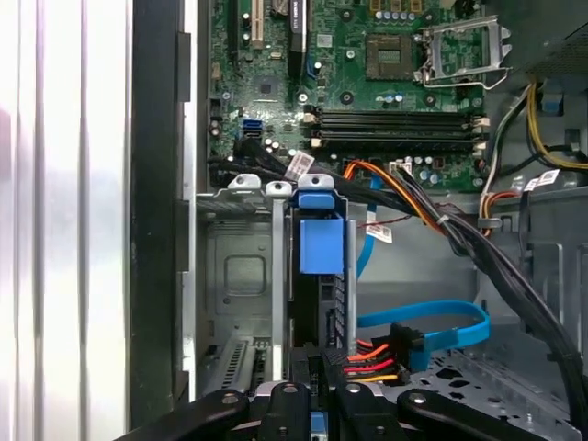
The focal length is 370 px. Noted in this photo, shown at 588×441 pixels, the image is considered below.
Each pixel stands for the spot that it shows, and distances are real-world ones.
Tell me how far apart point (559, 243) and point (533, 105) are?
134mm

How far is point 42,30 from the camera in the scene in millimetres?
328

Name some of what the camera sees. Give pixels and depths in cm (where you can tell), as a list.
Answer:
- red-yellow-black power plug (382, 358): 17.8 cm
- grey metal cage (240, 276): 32.7 cm
- disk (322, 293): 18.0 cm
- blue data cable (435, 309)

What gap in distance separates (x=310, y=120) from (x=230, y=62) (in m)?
0.090

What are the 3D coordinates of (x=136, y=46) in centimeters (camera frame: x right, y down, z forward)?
(-6.8, -7.8, 15.7)

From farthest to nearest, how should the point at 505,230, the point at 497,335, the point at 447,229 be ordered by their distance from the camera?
the point at 497,335, the point at 505,230, the point at 447,229

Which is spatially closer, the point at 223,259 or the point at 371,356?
the point at 371,356

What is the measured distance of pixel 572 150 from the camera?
333 millimetres

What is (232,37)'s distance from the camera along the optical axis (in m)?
0.308

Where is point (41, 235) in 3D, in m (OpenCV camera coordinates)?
(-0.225, 0.010, 0.324)

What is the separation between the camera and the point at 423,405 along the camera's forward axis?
104 millimetres

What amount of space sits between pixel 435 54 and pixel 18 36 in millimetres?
375

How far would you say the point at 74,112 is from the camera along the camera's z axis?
0.327 metres

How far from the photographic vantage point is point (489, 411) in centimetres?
22.7

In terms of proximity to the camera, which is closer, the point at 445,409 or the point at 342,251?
the point at 445,409

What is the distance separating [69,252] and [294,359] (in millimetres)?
268

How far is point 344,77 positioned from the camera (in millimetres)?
321

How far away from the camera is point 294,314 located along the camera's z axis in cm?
18.0
